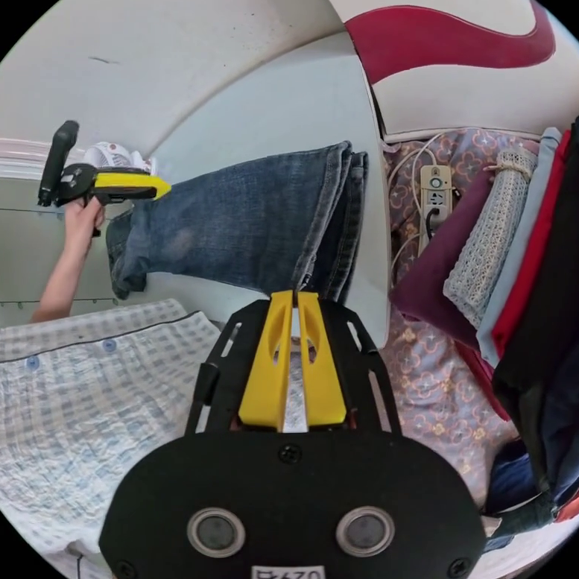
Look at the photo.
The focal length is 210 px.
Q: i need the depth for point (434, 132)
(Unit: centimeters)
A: Estimated at 41.1 cm.
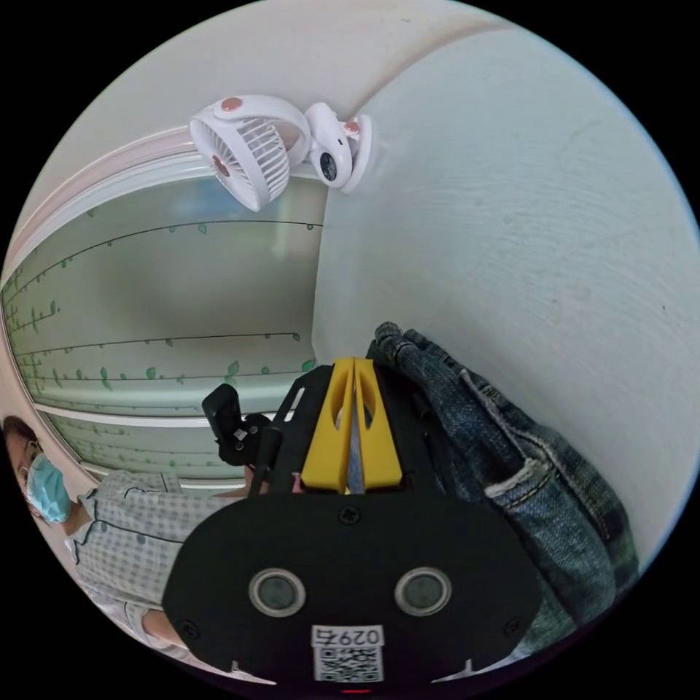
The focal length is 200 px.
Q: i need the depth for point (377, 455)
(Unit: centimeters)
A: Estimated at 6.6 cm.
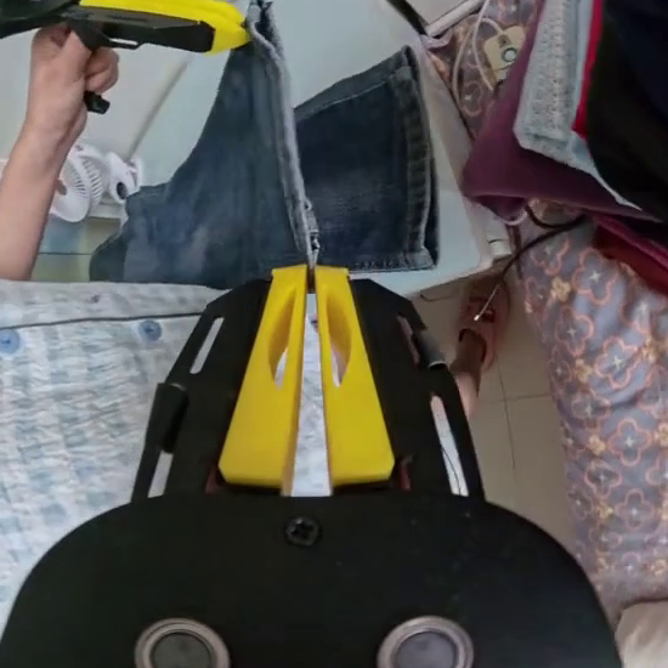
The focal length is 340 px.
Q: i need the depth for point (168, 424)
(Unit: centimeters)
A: Estimated at 7.0 cm.
